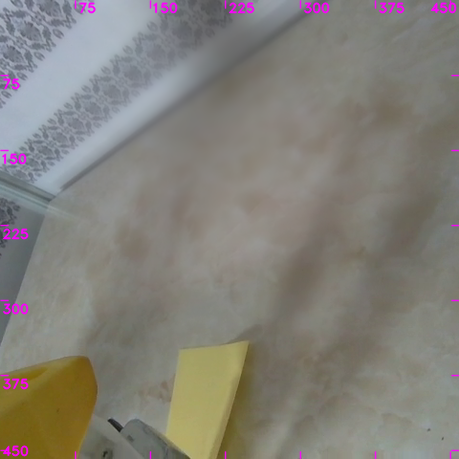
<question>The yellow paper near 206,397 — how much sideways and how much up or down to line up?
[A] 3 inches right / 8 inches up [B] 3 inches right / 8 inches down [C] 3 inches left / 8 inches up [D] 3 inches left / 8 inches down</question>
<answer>[D]</answer>
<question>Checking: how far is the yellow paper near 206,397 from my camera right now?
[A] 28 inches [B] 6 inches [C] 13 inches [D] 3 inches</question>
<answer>[C]</answer>
